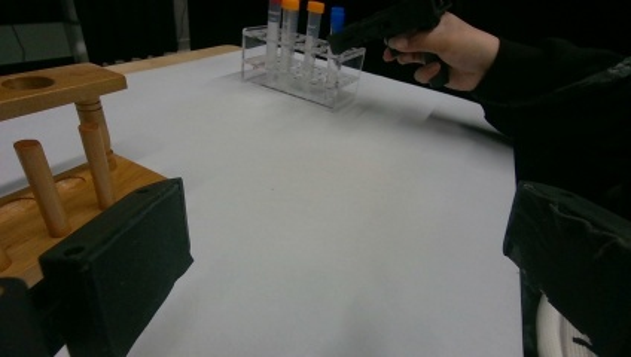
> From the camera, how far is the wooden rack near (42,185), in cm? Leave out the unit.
16.1
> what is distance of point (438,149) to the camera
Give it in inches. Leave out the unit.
15.1
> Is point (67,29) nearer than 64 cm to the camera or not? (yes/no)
No.
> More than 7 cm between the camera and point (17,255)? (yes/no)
Yes.
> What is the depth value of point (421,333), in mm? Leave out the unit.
180
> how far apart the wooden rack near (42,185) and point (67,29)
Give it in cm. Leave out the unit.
177.6
